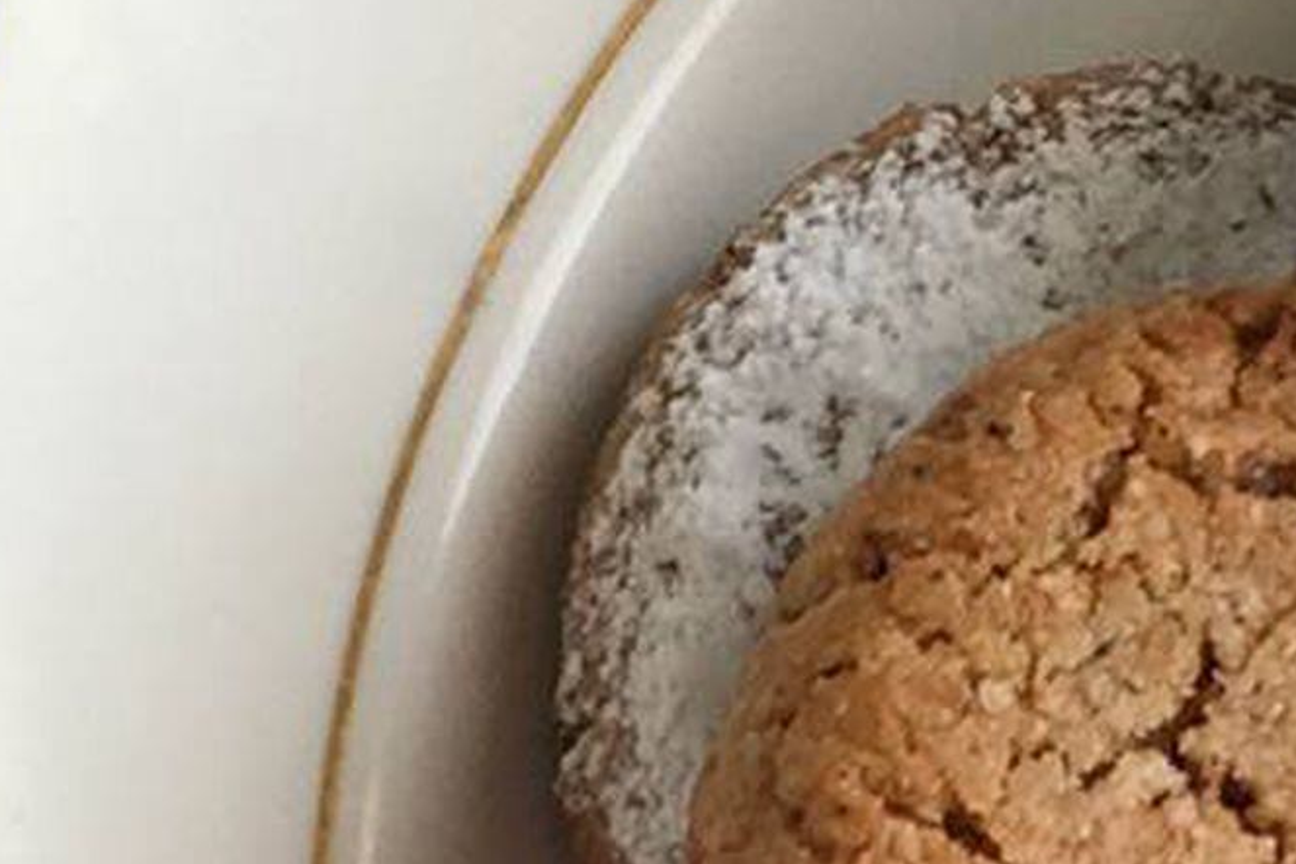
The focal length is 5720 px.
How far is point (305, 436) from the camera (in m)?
0.263
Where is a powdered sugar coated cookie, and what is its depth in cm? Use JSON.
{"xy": [880, 370], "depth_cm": 26.0}
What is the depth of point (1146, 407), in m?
0.245
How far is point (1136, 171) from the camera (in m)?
0.264
